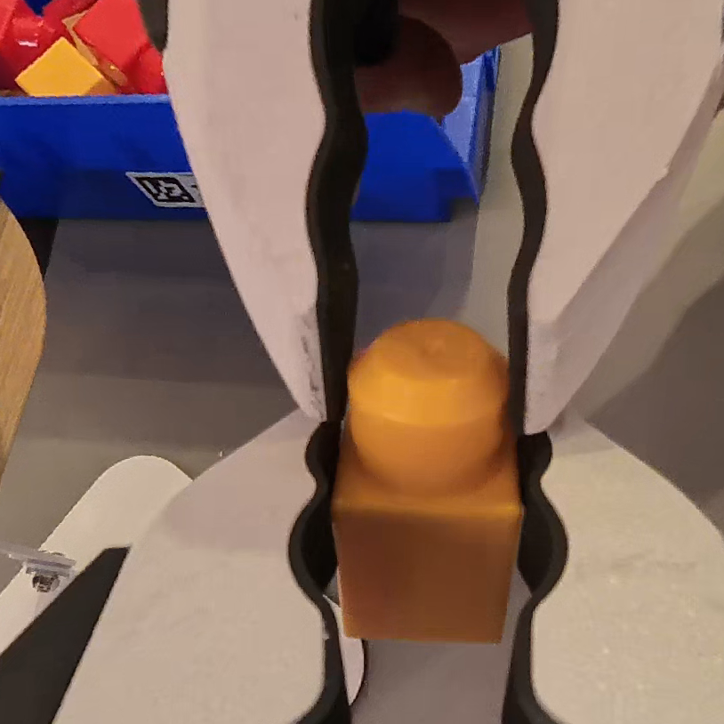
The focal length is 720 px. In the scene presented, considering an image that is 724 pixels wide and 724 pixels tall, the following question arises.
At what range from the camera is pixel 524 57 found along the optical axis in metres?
0.40

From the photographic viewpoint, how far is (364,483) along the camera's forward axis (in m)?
0.11

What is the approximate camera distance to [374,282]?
0.37 meters

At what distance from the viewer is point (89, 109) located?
31.9 cm

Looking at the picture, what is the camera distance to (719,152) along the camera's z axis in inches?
13.64

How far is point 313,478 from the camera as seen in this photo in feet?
0.34

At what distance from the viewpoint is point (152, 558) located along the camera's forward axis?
0.296 feet

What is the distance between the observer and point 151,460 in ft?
1.18

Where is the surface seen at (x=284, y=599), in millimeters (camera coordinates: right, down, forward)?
(-9, 29, 82)

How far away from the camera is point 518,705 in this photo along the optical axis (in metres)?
0.07
